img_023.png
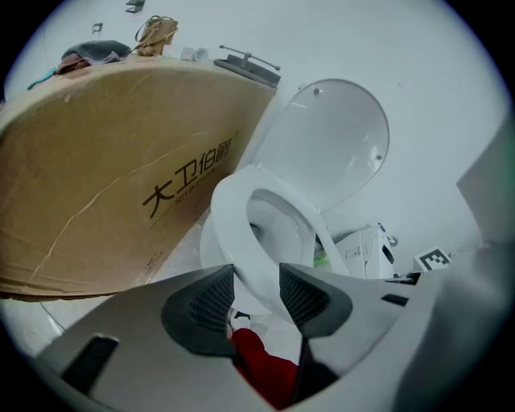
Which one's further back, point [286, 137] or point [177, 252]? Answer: Point [177, 252]
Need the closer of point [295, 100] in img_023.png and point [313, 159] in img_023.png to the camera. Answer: Point [295, 100] in img_023.png
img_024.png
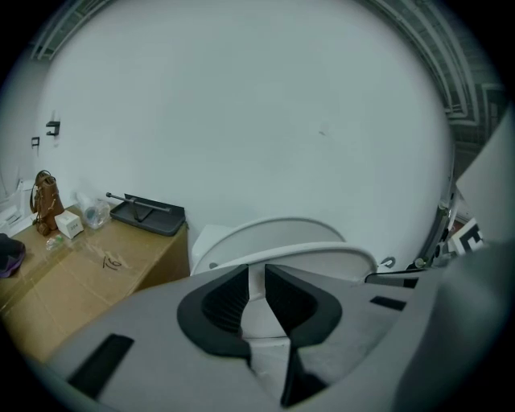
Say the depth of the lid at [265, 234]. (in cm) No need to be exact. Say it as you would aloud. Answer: Eighteen centimetres
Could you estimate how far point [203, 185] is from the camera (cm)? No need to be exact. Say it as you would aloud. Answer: Thirty-six centimetres
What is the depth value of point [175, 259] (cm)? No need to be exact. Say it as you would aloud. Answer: Thirty-two centimetres
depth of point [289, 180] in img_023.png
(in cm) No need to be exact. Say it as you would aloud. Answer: Forty-three centimetres
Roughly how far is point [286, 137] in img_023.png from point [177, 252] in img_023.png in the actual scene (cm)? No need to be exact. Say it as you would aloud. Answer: Sixty-seven centimetres
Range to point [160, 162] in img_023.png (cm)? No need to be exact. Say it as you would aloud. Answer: Seventeen centimetres
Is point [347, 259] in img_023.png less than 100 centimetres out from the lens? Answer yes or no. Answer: Yes
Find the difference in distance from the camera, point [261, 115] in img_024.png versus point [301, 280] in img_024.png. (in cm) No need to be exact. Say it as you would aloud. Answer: Twenty-four centimetres
